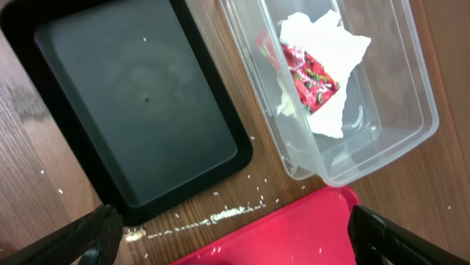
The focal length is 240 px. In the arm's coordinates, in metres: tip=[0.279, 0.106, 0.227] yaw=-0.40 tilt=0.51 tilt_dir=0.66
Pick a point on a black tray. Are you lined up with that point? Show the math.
Black tray: pixel (113, 54)
Going straight down, the gripper lands at: (187, 155)
Offset right in the picture ≈ -0.094 m
Offset up in the picture ≈ 0.127 m
Picture right, in the arm's axes = (cos(yaw), sin(yaw)) = (cos(-0.40), sin(-0.40)) = (0.921, -0.389)
Picture up, in the arm's axes = (-sin(yaw), cos(yaw)) = (0.389, 0.921)
Move = offset right · picture right + offset up · picture up = -0.094 · (0.921, -0.389) + 0.127 · (0.389, 0.921) = (-0.037, 0.154) m
Goal = tip + move = (0.279, 0.106) + (-0.037, 0.154) = (0.242, 0.260) m
Distance to move = √((-0.037)² + 0.154²) = 0.158 m
Lined up (within 0.02 m)? 0.158 ≥ 0.02, so no
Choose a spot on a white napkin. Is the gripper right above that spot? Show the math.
White napkin: pixel (335, 47)
Going straight down, the gripper lands at: (187, 155)
Offset right in the picture ≈ 0.202 m
Offset up in the picture ≈ 0.154 m
Picture right, in the arm's axes = (cos(yaw), sin(yaw)) = (cos(-0.40), sin(-0.40)) = (0.921, -0.389)
Picture up, in the arm's axes = (-sin(yaw), cos(yaw)) = (0.389, 0.921)
Move = offset right · picture right + offset up · picture up = 0.202 · (0.921, -0.389) + 0.154 · (0.389, 0.921) = (0.246, 0.063) m
Goal = tip + move = (0.279, 0.106) + (0.246, 0.063) = (0.525, 0.169) m
Distance to move = √(0.246² + 0.063²) = 0.254 m
Lined up (within 0.02 m)? 0.254 ≥ 0.02, so no
